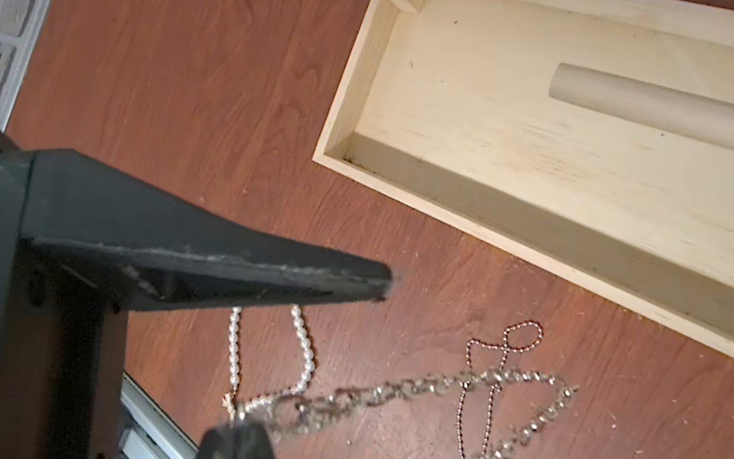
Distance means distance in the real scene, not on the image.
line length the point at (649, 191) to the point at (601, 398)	0.11 meters
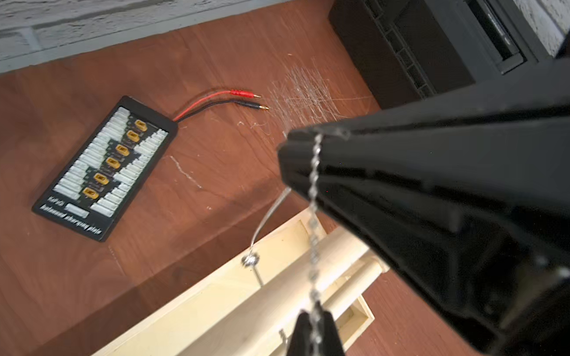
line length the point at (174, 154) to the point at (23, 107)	0.16 meters
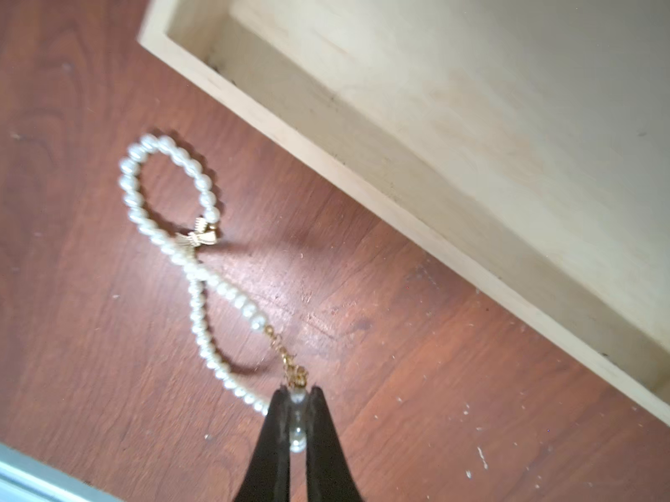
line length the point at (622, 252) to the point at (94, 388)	0.30 meters
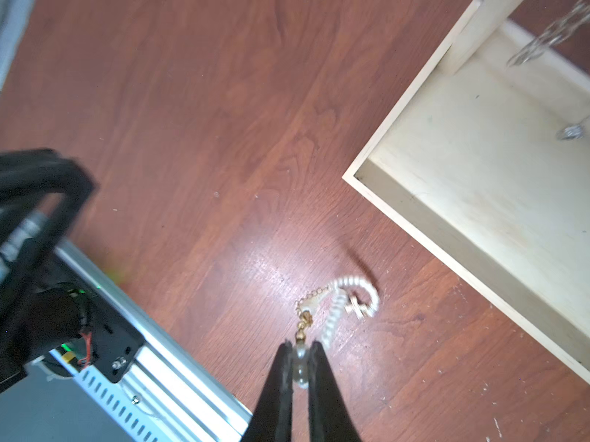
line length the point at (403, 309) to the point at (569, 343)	0.14 meters
